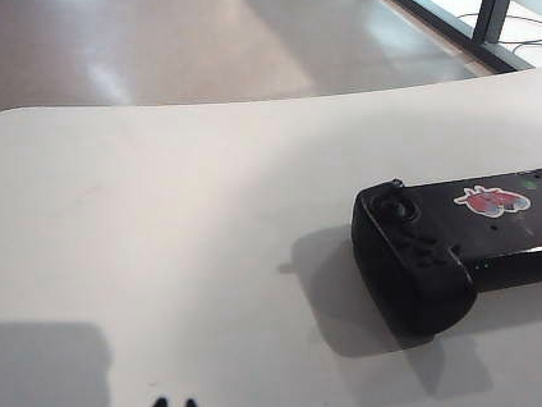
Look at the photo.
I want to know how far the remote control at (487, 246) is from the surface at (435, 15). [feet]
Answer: Roughly 8.3 feet.
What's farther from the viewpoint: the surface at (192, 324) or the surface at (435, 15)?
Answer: The surface at (435, 15).
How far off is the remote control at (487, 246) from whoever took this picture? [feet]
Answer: Roughly 1.2 feet.
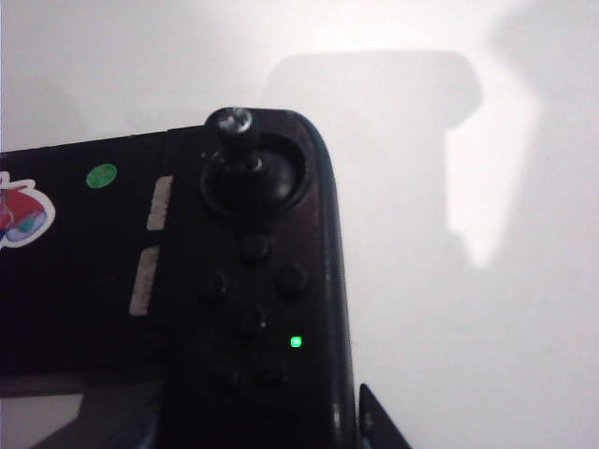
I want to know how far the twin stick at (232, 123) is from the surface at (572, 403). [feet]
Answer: Roughly 0.4 feet.
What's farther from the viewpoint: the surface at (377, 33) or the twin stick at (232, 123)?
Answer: The surface at (377, 33).
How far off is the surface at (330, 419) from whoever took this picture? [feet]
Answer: Roughly 0.3 feet.
